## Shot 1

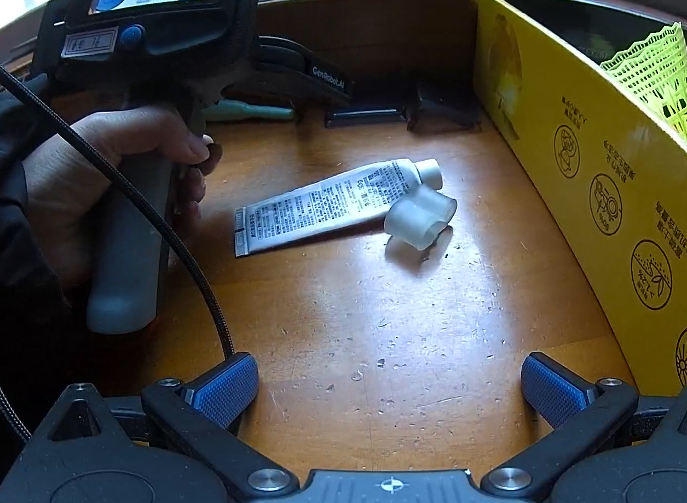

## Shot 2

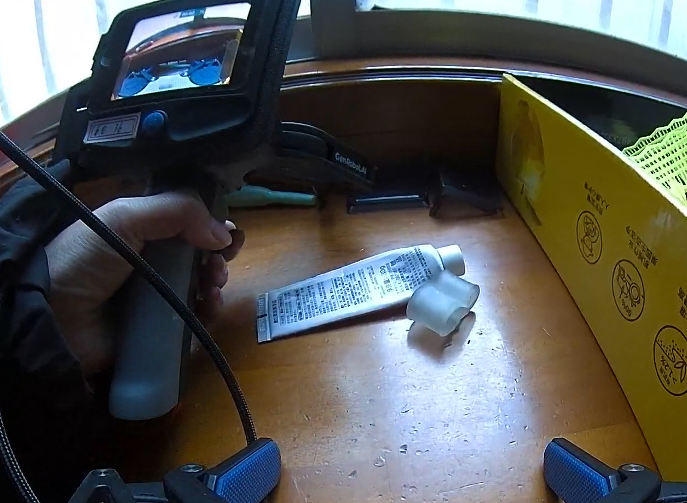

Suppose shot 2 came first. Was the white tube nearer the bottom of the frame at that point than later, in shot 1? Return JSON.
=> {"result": "yes"}
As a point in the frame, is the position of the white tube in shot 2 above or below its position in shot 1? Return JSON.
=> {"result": "below"}
